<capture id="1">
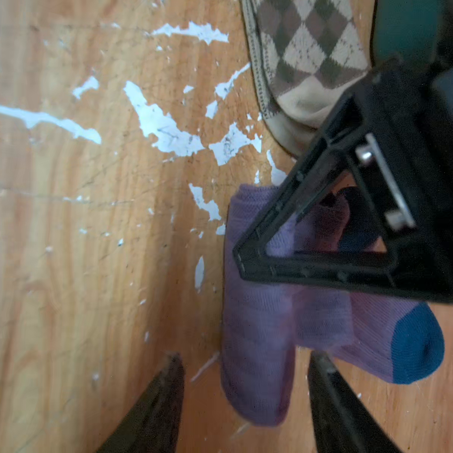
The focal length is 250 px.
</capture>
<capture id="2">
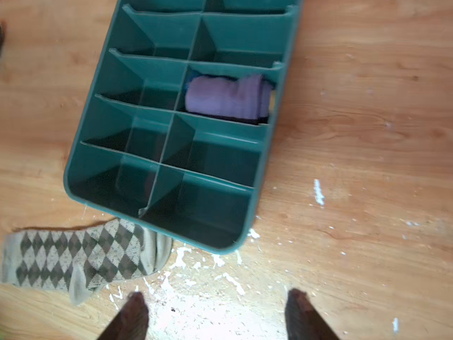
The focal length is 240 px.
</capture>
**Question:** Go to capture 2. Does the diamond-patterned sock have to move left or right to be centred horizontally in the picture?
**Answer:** right

